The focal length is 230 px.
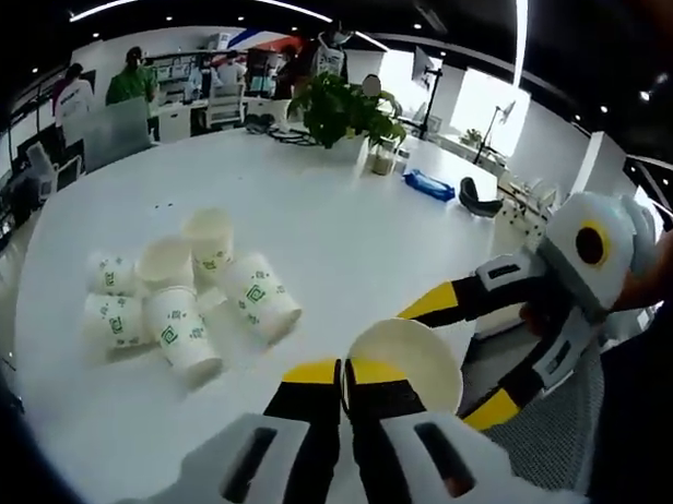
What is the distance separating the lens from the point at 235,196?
46.7 centimetres

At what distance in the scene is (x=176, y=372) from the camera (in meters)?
0.154

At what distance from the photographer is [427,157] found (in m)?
1.146

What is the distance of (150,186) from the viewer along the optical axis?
0.450 meters

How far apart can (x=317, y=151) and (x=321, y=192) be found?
354 mm

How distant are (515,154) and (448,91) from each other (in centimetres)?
218.1

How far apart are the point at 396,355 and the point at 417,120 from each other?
2.251m

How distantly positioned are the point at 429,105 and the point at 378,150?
63.79 inches

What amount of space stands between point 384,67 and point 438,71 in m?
4.270

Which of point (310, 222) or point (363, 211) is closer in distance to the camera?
point (310, 222)

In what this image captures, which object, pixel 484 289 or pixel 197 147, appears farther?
pixel 197 147

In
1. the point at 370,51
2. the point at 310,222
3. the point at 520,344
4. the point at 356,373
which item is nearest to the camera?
the point at 356,373

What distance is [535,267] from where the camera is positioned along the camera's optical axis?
12.0 centimetres

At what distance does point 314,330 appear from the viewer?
271 millimetres

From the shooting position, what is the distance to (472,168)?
1306 millimetres

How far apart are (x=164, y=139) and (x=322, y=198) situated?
8.484ft

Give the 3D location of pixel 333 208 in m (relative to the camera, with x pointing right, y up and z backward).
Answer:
(-0.006, 0.094, -0.498)

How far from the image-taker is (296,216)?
0.448m

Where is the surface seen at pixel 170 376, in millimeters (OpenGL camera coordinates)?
(-183, -139, -177)

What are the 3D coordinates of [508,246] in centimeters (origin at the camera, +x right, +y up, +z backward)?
(213.7, 6.8, -228.8)

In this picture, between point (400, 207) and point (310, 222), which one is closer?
point (310, 222)

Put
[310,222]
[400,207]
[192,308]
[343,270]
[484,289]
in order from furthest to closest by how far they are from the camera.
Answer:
1. [400,207]
2. [310,222]
3. [343,270]
4. [192,308]
5. [484,289]

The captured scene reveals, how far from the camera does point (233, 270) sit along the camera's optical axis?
0.233 metres
